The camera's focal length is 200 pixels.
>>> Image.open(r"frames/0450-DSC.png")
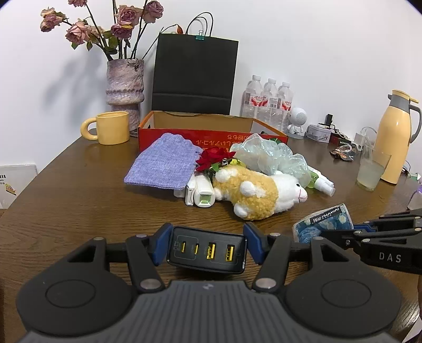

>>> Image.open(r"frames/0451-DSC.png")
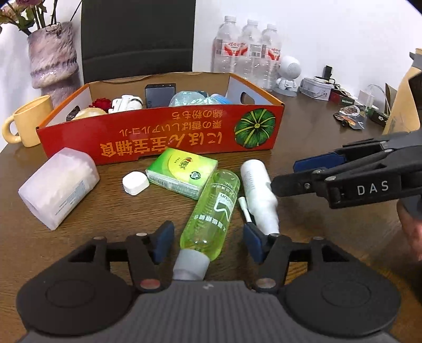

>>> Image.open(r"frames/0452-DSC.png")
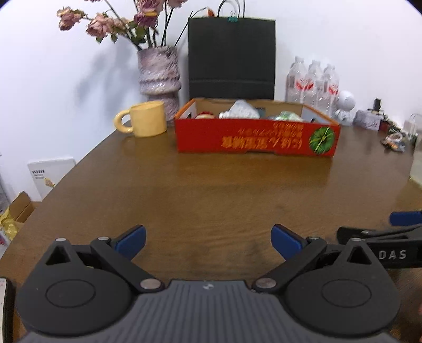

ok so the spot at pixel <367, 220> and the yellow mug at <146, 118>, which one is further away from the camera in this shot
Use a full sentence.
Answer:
Depth comparison of the spot at pixel <367, 220> and the yellow mug at <146, 118>: the farther is the yellow mug at <146, 118>.
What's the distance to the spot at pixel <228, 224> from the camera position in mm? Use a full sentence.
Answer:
The estimated depth of the spot at pixel <228, 224> from the camera is 214 millimeters.
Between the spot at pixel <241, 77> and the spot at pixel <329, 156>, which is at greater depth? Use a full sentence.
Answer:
Between the spot at pixel <241, 77> and the spot at pixel <329, 156>, the greater distance from the camera belongs to the spot at pixel <241, 77>.
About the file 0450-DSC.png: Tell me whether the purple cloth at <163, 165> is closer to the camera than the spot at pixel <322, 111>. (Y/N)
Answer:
Y.
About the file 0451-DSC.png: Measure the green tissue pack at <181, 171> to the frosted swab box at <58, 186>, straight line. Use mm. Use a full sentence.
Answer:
The vector from the green tissue pack at <181, 171> to the frosted swab box at <58, 186> has a length of 130 millimeters.
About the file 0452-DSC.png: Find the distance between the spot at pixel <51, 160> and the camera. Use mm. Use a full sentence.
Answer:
The camera depth at the spot at pixel <51, 160> is 761 millimeters.
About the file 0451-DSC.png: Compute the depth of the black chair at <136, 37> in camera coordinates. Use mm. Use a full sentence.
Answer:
From where the picture was taken, the black chair at <136, 37> is about 315 millimeters away.
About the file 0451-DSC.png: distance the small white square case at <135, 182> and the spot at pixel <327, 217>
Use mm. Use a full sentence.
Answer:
From the small white square case at <135, 182> to the spot at pixel <327, 217> it is 214 millimeters.
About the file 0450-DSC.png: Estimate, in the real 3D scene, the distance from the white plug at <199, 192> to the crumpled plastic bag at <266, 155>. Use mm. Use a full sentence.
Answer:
Measured point to point, the white plug at <199, 192> and the crumpled plastic bag at <266, 155> are 113 millimeters apart.
